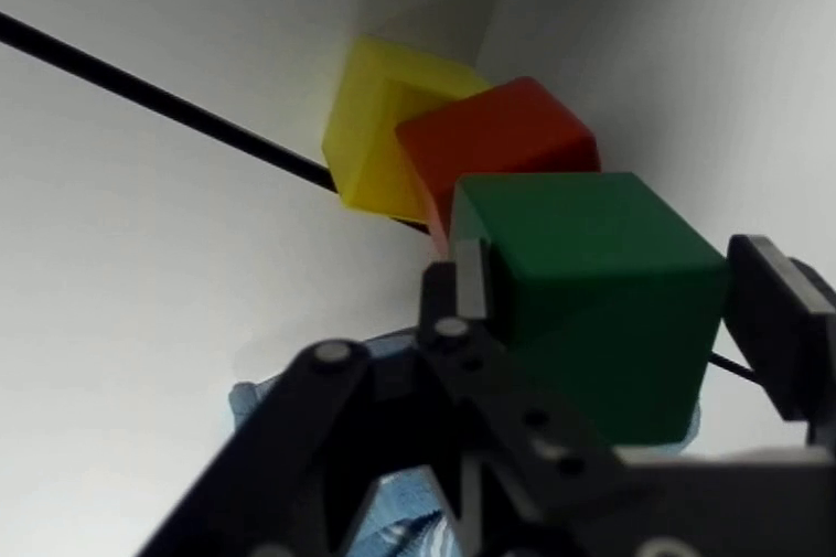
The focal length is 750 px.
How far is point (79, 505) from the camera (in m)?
0.35
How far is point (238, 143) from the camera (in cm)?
29.3
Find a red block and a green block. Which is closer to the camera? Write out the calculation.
Red block: pixel (504, 131), depth ≈ 22.6 cm
Green block: pixel (608, 271), depth ≈ 15.4 cm
Compare the depths: 15.4 < 22.6
Closer to the camera: green block
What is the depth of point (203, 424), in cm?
35.0
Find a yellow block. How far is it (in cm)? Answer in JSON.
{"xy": [402, 82], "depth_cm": 24.3}
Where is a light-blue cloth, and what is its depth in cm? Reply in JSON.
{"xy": [402, 556], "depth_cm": 35.9}
